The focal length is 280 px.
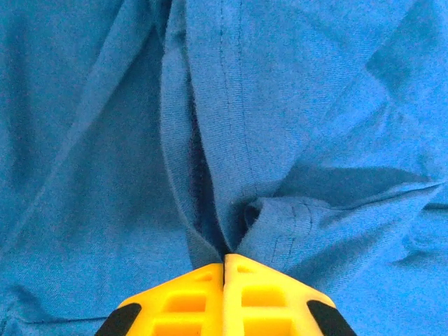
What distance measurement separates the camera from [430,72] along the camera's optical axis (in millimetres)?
141

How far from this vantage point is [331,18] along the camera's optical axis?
0.392ft

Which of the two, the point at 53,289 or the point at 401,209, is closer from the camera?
the point at 53,289

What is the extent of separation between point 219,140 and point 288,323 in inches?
2.81

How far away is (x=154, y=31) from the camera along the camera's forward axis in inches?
4.51

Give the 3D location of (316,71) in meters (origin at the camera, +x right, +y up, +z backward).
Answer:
(0.042, 0.043, -0.121)

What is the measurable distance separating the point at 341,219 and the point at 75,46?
141mm

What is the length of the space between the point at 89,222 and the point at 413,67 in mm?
175

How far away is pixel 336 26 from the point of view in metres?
0.12

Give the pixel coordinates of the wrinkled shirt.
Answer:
(280, 105)

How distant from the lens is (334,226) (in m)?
0.13

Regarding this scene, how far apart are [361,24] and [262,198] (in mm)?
90

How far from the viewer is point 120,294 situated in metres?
0.13

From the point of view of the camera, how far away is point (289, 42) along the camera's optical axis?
116 mm

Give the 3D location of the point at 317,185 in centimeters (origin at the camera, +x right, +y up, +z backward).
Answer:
(5.0, -0.9, -14.1)

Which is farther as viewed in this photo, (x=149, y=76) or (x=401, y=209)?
(x=401, y=209)

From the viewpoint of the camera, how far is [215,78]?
11.1 centimetres

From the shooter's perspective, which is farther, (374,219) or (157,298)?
(374,219)
